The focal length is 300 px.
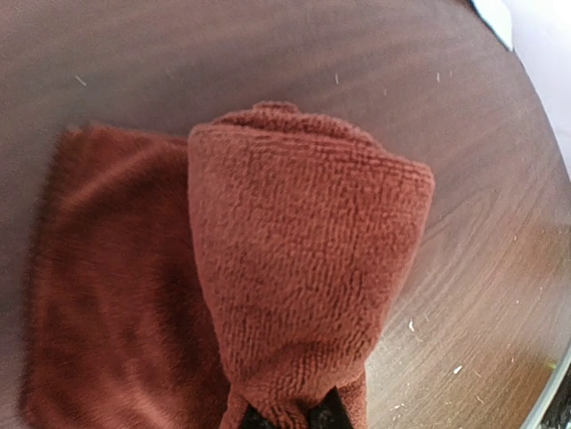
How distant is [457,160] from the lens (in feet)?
0.67

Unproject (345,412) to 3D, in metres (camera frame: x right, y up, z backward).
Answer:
(0.013, -0.047, -0.064)

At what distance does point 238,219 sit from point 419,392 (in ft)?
0.61

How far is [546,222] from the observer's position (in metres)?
0.26

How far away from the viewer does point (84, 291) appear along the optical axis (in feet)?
0.36

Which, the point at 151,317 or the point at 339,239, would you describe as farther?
the point at 151,317

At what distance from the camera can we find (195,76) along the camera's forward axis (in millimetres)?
140

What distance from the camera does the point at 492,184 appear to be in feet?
0.72

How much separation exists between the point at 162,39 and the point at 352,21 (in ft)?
0.44

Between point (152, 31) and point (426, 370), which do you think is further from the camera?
point (426, 370)

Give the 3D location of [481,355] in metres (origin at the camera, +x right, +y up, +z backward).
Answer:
(0.154, -0.108, -0.197)

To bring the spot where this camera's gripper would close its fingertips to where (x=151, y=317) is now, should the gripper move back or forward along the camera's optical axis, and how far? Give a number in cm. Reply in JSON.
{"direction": "forward", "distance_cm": 2.8}

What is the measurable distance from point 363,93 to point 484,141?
0.13m

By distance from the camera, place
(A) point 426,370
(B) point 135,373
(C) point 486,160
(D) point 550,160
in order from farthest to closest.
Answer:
1. (D) point 550,160
2. (C) point 486,160
3. (A) point 426,370
4. (B) point 135,373

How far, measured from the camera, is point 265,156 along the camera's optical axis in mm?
62

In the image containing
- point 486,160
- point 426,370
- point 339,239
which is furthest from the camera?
point 486,160

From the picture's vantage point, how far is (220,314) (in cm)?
6.6

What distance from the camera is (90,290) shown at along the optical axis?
0.368 ft

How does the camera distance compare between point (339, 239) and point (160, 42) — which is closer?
point (339, 239)

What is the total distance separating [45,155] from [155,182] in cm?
6.1

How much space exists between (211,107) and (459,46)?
25.7 cm

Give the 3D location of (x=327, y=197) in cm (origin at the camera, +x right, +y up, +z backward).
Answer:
(0.7, 0.5, -6.1)

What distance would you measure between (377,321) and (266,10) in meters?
0.19

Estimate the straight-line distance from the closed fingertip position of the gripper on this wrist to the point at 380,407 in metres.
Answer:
0.10

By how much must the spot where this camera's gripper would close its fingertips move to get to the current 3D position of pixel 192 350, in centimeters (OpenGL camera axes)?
(-4.8, -0.6, -3.2)

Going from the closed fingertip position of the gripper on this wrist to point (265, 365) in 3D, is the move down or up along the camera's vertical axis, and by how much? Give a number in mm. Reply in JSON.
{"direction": "up", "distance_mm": 21}

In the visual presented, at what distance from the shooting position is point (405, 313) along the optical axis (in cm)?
17.1
